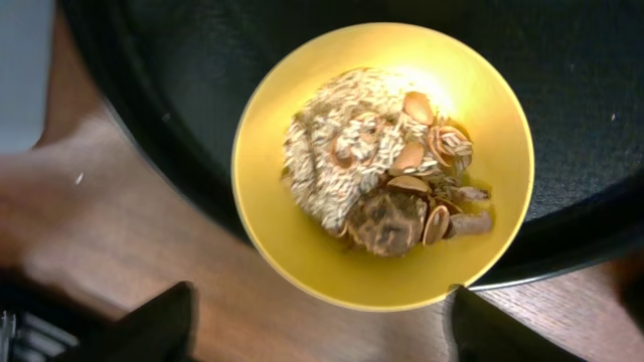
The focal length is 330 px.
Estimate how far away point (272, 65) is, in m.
0.175
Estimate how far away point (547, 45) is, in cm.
15.0
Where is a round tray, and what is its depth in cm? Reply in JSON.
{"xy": [179, 54], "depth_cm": 18.3}
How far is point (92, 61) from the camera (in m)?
0.175
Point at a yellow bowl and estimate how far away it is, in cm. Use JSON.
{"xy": [358, 281], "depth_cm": 15.9}
